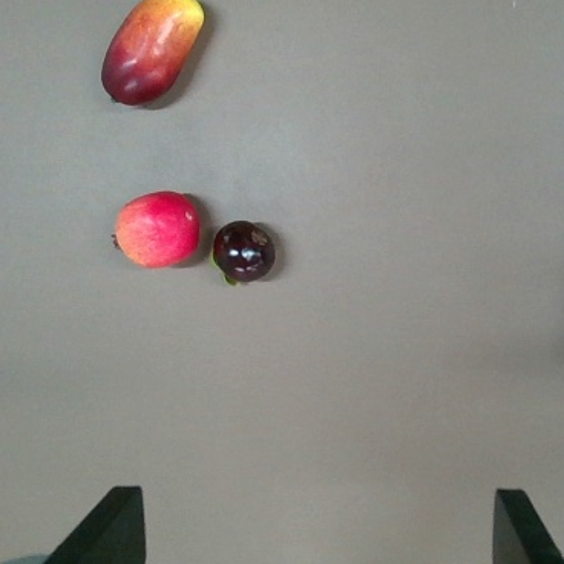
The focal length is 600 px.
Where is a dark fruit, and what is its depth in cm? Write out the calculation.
Location: (244, 250)
Edge pixels: (225, 227), (261, 277)
Size in pixels = √((261 - 225)² + (277 - 227)²) = 62 px
Real size ≈ 5.9 cm
Distance from the camera = focal length · real size / size in pixels = 600 · 5.9 / 62 = 57.1 cm
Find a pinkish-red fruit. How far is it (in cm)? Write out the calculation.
Location: (158, 227)
Edge pixels: (115, 229), (200, 229)
Size in pixels = 200 - 115 = 85 px
Real size ≈ 7.8 cm
Distance from the camera = focal length · real size / size in pixels = 600 · 7.8 / 85 = 55.1 cm
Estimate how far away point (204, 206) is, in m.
0.617
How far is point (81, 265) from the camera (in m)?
0.638
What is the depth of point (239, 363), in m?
0.639
